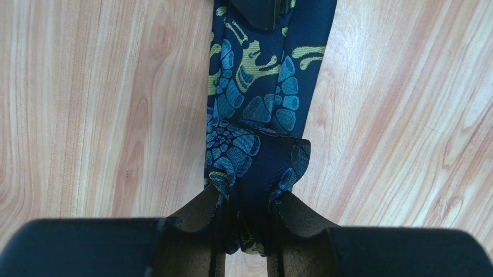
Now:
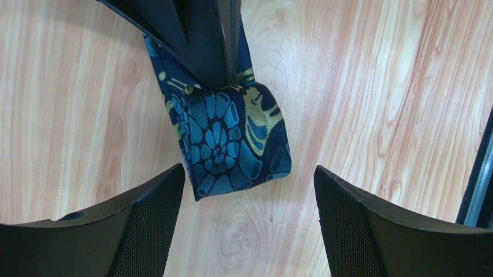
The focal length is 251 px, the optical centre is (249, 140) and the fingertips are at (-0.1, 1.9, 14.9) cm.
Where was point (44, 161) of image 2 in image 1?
[61, 138]
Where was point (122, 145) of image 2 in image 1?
[146, 127]
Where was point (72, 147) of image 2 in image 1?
[92, 125]
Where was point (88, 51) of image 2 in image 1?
[110, 12]
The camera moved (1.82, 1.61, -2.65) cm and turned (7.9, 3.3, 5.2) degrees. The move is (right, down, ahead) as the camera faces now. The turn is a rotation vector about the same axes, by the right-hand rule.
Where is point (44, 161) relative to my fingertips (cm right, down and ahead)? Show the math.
In image 1: (61, 138)
Lens distortion: small
With the camera's turn undone = (61, 138) rotated by (-7.9, -3.3, -5.2) degrees = (37, 192)
Shift in y = 192 - 161 = 31 px
Pixels from centre = 192 - 140 = 52 px
Depth = (focal length * move down - pixels from centre * move ahead) / shift = (251 * 1.61 - 52 * (-2.65)) / 31 = (404.11 - (-137.8)) / 31 = 541.91 / 31 = 17.5 cm
Right of the camera ≈ -14.5 cm
Down from the camera ≈ 1.4 cm
From the fingertips = (right, down, depth) - fingertips = (-14.5, 1.4, 17.5) - (-0.1, 1.9, 14.9) = (-14.4, -0.5, 2.6) cm
Between the fingers? no
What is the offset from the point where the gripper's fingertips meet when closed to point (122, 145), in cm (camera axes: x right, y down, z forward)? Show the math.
In image 1: (146, 127)
Lens distortion: small
With the camera's turn undone = (146, 127) rotated by (-7.9, -3.3, -5.2) degrees = (129, 172)
Shift in y = 172 - 145 = 27 px
Pixels from centre = 172 - 140 = 32 px
Depth = (focal length * move down - pixels from centre * move ahead) / shift = (251 * 1.61 - 32 * (-2.65)) / 27 = (404.11 - (-84.8)) / 27 = 488.91 / 27 = 18.1 cm
Right of the camera ≈ -9.3 cm
Down from the camera ≈ 0.3 cm
From the fingertips = (right, down, depth) - fingertips = (-9.3, 0.3, 18.1) - (-0.1, 1.9, 14.9) = (-9.2, -1.6, 3.2) cm
Between the fingers? no
